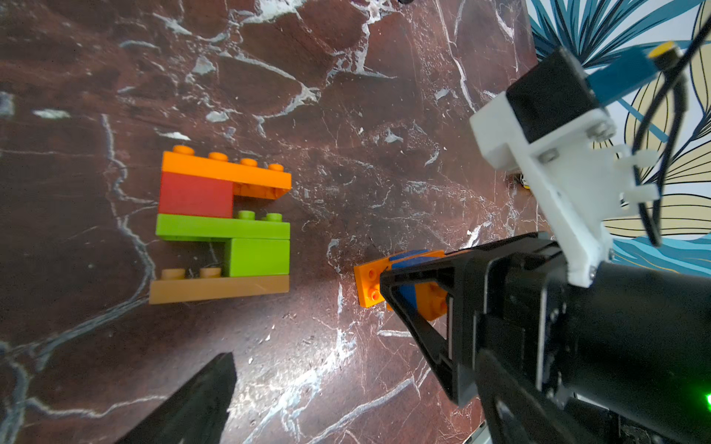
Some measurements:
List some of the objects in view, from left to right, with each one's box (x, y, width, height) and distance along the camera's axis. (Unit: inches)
- toy brick structure: [149, 145, 142, 159]; 5.0 in
- toy brick structure: [354, 249, 93, 72]; 6.1 in

